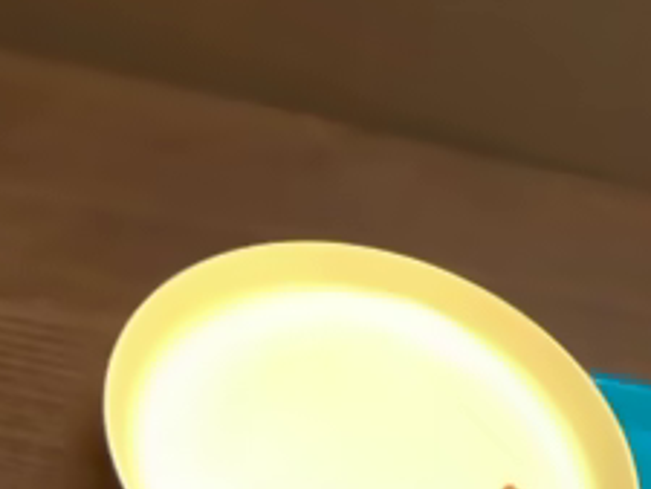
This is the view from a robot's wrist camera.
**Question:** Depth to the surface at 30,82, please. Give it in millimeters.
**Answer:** 581 mm

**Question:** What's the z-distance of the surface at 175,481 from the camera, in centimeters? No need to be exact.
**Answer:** 30 cm

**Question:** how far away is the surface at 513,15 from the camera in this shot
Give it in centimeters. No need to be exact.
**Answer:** 57 cm

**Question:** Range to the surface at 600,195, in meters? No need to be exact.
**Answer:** 0.58 m

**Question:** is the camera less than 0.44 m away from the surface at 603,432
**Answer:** yes

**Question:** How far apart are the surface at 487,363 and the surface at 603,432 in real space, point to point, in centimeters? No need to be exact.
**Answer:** 5 cm

